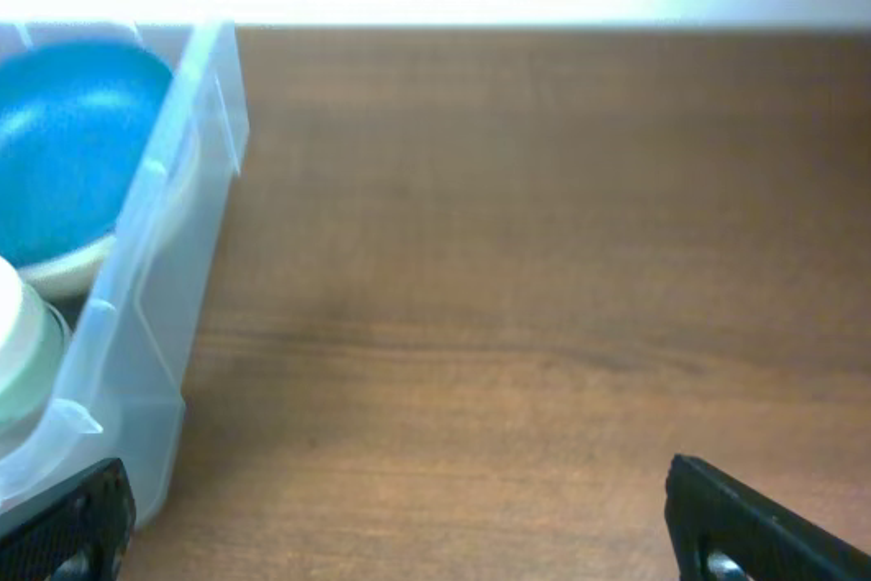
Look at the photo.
What's the approach distance from the fingertips to the blue dish near <18, 161>?
Options: 0.338 m | 0.218 m | 0.811 m | 0.524 m
Answer: 0.338 m
Is the container near <141, 352> less than 0.4 m from the gripper's fingertips?
Options: Yes | No
Answer: Yes
Sideways distance, fingertips to the blue dish near <18, 161>?
Options: 0.286 m to the right | 0.286 m to the left
Answer: 0.286 m to the left
